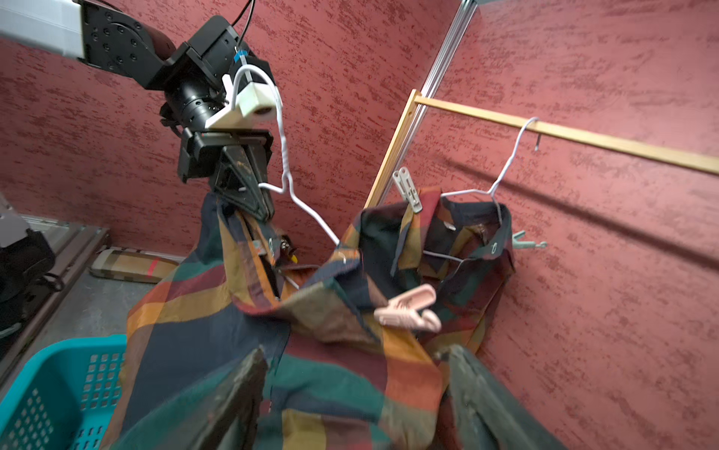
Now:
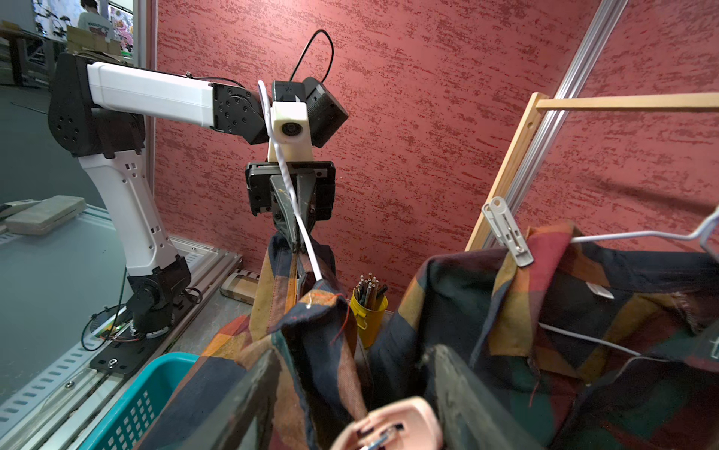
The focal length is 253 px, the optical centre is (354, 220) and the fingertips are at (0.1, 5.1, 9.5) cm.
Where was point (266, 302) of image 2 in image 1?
[239, 267]
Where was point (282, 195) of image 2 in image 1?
[242, 167]
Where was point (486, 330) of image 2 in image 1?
[398, 253]
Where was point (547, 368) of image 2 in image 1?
[424, 274]
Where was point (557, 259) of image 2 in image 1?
[434, 207]
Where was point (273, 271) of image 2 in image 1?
[233, 238]
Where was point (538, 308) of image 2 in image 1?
[424, 237]
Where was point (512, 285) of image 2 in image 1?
[411, 224]
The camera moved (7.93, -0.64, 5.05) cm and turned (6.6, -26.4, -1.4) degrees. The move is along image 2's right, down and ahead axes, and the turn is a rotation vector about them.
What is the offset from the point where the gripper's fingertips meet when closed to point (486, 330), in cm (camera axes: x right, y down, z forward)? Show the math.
Match in image 1: (398, 253)
Lens distortion: small
With the camera's turn undone = (398, 253) rotated by (-6.6, 26.4, 1.4) degrees = (541, 298)
Shift in x = 541 - 486 = 55 px
Pixels from centre = 541 - 354 = 187 px
Depth = (focal length × move right - pixels from centre × move ahead) / shift = (253 × 7.93 - 187 × 5.05) / 55 = (2006.29 - 944.35) / 55 = 1061.94 / 55 = 19.3 cm
Right of the camera ≈ 10.1 cm
Down from the camera ≈ 7.8 cm
Offset = (right, down, depth) - fingertips = (10.1, 7.8, 19.3) - (0.1, 5.1, 9.5) = (10.0, 2.7, 9.8) cm
Would the fingertips close on that exact spot? no
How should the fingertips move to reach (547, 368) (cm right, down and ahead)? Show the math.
Match in image 1: (424, 274)
Lens distortion: small
With the camera's turn undone = (424, 274) rotated by (-6.6, 26.4, 1.4) degrees = (585, 331)
Shift in x = 585 - 547 = 38 px
Pixels from centre = 585 - 354 = 231 px
Depth = (focal length × move right - pixels from centre × move ahead) / shift = (253 × 7.93 - 231 × 5.05) / 38 = (2006.29 - 1166.55) / 38 = 839.74 / 38 = 22.1 cm
Right of the camera ≈ 16.9 cm
Down from the camera ≈ 12.1 cm
Offset = (right, down, depth) - fingertips = (16.9, 12.1, 22.1) - (0.1, 5.1, 9.5) = (16.8, 7.0, 12.6) cm
Would the fingertips close on that exact spot? no
